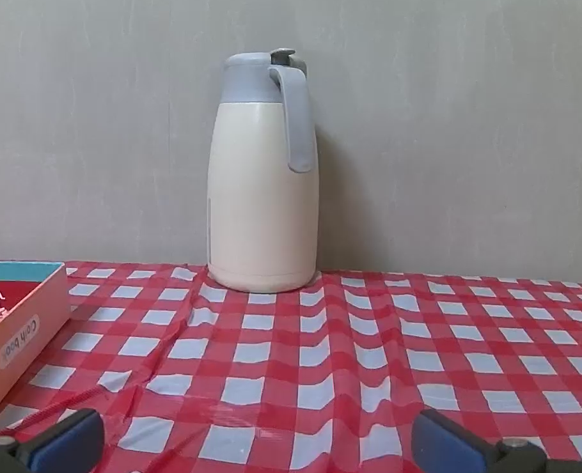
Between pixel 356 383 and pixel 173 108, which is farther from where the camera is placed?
pixel 173 108

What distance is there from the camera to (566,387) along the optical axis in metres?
0.349

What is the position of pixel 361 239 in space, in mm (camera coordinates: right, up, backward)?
(98, -3, -661)

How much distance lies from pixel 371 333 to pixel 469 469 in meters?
0.351

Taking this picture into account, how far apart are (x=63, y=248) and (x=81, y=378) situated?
391 mm

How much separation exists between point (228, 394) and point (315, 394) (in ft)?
0.211

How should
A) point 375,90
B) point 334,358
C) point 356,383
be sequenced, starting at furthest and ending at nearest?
point 375,90 → point 334,358 → point 356,383

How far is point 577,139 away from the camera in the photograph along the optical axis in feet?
2.024

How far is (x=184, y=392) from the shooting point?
331 millimetres

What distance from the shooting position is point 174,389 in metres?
0.335

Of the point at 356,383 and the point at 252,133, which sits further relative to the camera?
the point at 252,133

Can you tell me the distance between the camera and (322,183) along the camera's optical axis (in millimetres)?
645

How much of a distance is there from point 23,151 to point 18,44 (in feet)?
0.563

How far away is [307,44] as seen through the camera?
0.604 m

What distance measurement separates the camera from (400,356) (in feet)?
1.284

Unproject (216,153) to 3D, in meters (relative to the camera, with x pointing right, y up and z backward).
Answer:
(-0.081, 0.093, -0.522)

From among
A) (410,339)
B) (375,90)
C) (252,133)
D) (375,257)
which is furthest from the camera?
(375,257)

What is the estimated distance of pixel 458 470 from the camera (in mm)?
96

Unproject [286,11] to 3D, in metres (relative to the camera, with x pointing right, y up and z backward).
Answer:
(-0.002, 0.305, -0.594)

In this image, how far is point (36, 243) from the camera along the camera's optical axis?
67.3 centimetres

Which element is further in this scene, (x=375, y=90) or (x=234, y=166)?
(x=375, y=90)

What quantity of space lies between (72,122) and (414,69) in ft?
1.588

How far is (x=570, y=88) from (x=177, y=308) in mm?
627
